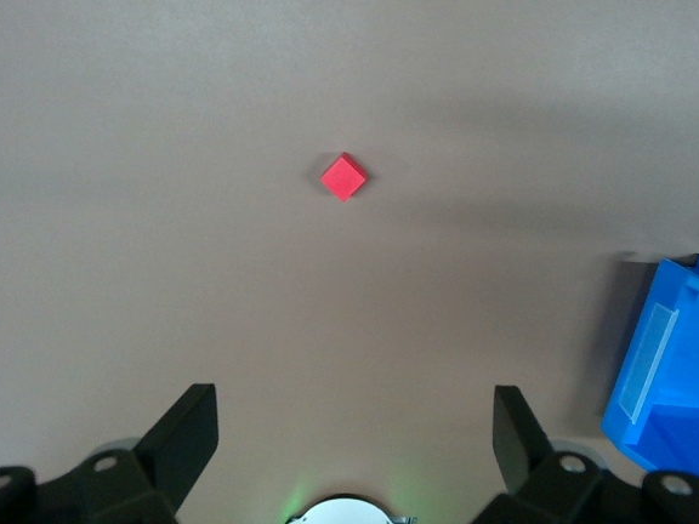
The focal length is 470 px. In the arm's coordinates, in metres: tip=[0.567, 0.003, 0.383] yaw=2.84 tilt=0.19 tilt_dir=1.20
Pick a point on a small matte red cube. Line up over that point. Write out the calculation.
Small matte red cube: pixel (342, 178)
Spot straight below the gripper: (380, 198)
Gap right in the picture ≈ -0.039 m
Gap up in the picture ≈ 0.028 m
Picture right, in the arm's axes = (cos(yaw), sin(yaw)) = (cos(2.84), sin(2.84)) = (-0.955, 0.297)
Picture up, in the arm's axes = (-sin(yaw), cos(yaw)) = (-0.297, -0.955)
Move = gap right × picture right + gap up × picture up = -0.039 × (-0.955, 0.297) + 0.028 × (-0.297, -0.955) = (0.029, -0.038) m
Goal = tip + move = (0.567, 0.003) + (0.029, -0.038) = (0.596, -0.035) m
Distance to move = √(0.029² + (-0.038)²) = 0.048 m
Lined up before moving (within 0.02 m)? 0.048 ≥ 0.02, so no
